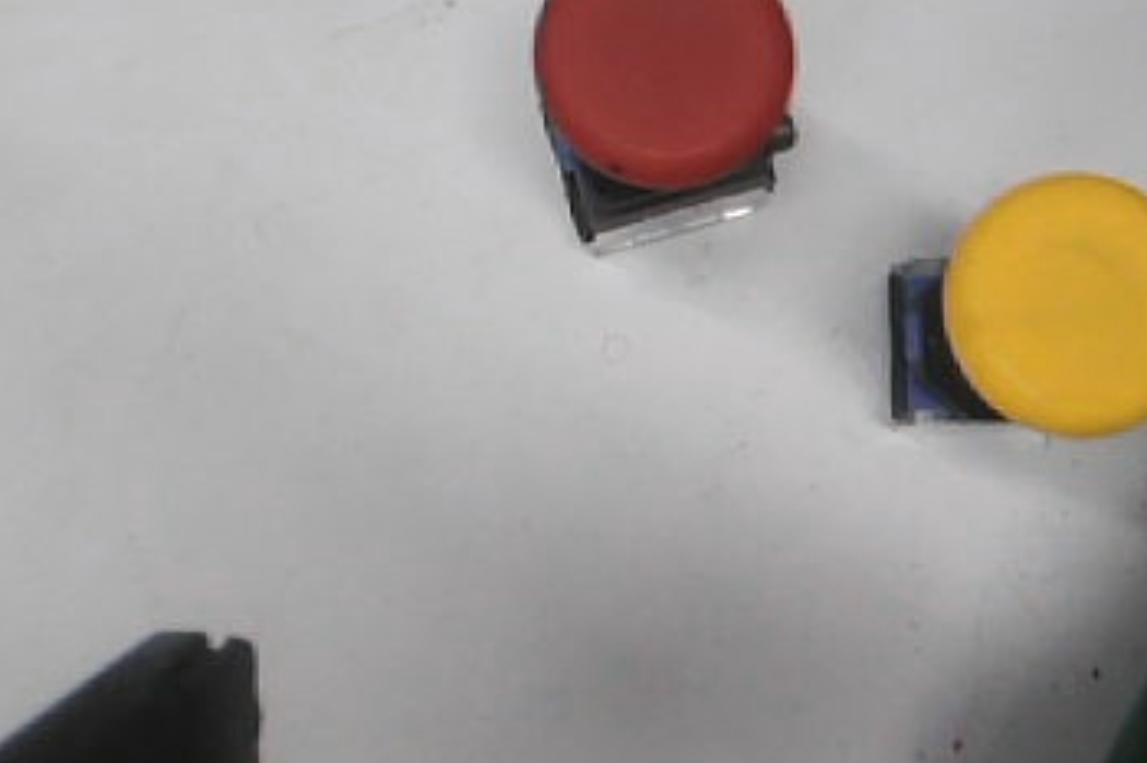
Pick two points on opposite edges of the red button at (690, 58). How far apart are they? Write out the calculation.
True size ~ 3.8 cm
Edges: (535, 58), (791, 58)
Apparent size = 791 - 535 = 256 px
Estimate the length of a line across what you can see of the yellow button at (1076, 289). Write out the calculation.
True size ~ 3.8 cm
Edges: (1076, 175), (1076, 433)
Apparent size = 433 - 175 = 258 px
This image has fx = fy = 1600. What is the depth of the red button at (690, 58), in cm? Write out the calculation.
Distance from the camera = focal length * true size / apparent size = 1600 * 3.8 / 256 = 23.8 cm
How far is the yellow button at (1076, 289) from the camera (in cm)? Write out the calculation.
Distance from the camera = focal length * true size / apparent size = 1600 * 3.8 / 258 = 23.6 cm
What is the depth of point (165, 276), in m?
0.303
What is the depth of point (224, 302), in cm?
30.2
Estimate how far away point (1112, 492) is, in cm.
30.5
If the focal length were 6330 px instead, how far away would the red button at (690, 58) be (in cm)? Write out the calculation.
Distance from the camera = focal length * true size / apparent size = 6330 * 3.8 / 256 = 94.0 cm
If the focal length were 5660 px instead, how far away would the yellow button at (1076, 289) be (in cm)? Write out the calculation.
Distance from the camera = focal length * true size / apparent size = 5660 * 3.8 / 258 = 83.4 cm
